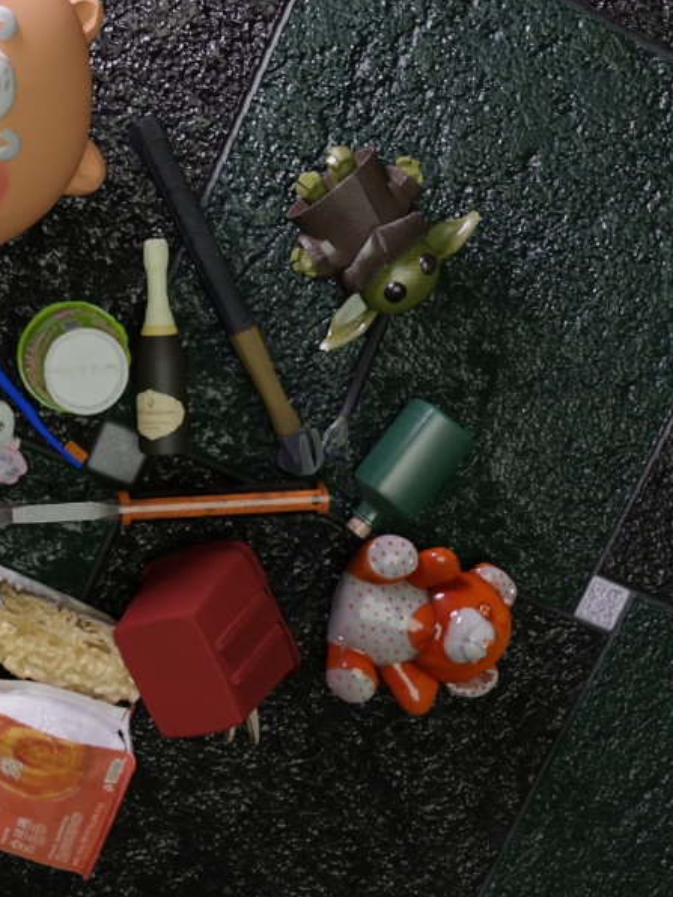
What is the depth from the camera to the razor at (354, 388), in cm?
124.5
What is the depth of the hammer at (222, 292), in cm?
117.6
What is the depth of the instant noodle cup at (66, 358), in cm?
116.0
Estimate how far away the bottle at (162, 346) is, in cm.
119.8
